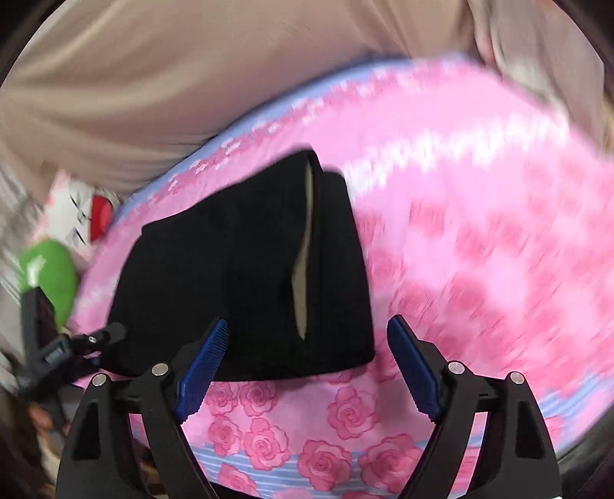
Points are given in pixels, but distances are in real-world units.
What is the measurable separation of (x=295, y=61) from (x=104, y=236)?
832mm

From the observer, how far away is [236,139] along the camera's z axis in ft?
1.485

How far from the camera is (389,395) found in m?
0.106

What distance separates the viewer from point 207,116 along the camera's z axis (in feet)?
1.423

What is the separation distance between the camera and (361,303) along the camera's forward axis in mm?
138

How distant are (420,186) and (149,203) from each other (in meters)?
0.649

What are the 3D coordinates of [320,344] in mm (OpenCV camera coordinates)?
(7, 48, 129)

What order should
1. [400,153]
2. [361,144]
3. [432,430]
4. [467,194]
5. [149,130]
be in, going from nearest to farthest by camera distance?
1. [432,430]
2. [467,194]
3. [400,153]
4. [361,144]
5. [149,130]

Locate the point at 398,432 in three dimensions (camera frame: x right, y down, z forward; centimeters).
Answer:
(4.6, 8.8, 9.1)

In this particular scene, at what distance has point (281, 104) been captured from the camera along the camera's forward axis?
442 millimetres

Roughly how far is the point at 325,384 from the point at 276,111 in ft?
1.658

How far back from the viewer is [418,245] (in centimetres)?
14.8

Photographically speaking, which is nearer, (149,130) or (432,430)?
(432,430)

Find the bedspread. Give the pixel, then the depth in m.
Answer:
(479,230), 0.131 m

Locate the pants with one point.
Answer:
(230, 276)

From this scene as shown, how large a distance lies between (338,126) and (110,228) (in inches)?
33.38

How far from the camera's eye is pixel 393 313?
0.430 feet

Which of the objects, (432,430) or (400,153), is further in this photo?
(400,153)

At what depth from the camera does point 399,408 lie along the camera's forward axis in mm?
99
